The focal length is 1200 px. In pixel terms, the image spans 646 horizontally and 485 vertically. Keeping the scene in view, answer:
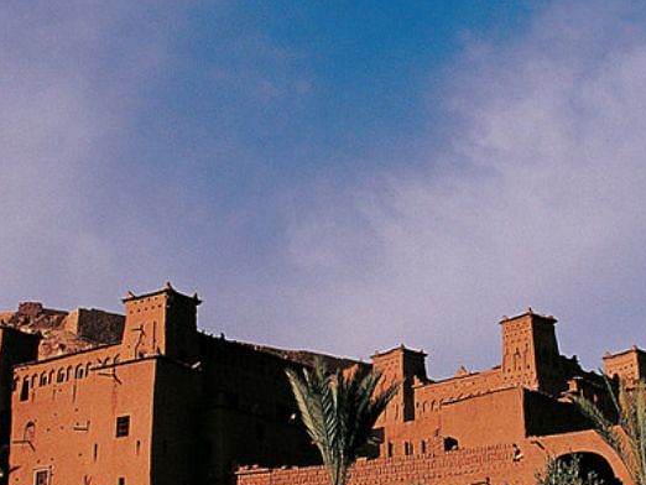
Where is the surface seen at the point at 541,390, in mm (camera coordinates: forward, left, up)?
(41506, -7668, -5202)

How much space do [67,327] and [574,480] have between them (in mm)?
44979

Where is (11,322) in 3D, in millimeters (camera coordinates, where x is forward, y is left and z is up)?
(65878, 16851, -4402)

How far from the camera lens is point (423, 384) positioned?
139ft

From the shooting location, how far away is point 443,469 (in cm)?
3235

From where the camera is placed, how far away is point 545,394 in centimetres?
3955

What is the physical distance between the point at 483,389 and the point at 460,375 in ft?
3.83

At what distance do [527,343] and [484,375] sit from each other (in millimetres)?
2082

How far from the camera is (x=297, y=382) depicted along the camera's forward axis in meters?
31.2

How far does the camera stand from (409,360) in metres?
43.2

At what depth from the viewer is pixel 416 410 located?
137 feet

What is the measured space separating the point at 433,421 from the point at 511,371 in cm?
480

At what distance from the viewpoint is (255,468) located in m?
35.3

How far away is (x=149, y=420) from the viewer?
36.6m

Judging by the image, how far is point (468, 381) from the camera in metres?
41.4

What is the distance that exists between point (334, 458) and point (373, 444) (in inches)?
443

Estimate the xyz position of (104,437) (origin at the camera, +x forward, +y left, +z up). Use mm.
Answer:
(37528, 6808, -6115)
